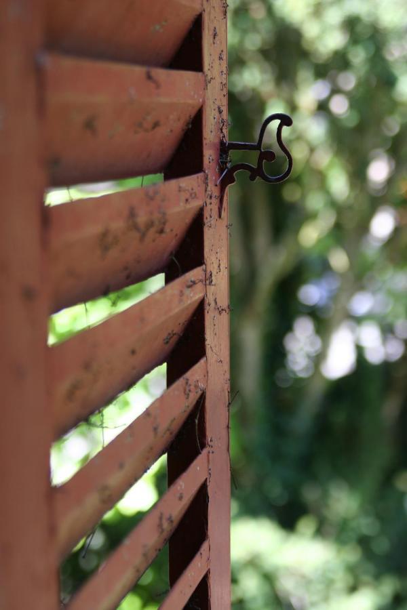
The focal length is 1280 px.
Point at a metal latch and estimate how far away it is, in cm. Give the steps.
Position in the image: (261, 158)
Edge pixels: (219, 200), (291, 125)
Size in pixels = sqrt((291 - 219)**2 + (200 - 125)**2) = 104 px
Real size ~ 9.5 cm
Distance = focal length * real size / size in pixels = 1280 * 9.5 / 104 = 116.9 cm
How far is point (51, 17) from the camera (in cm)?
84.0
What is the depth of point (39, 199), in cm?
80.3
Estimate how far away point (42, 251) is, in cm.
80.9
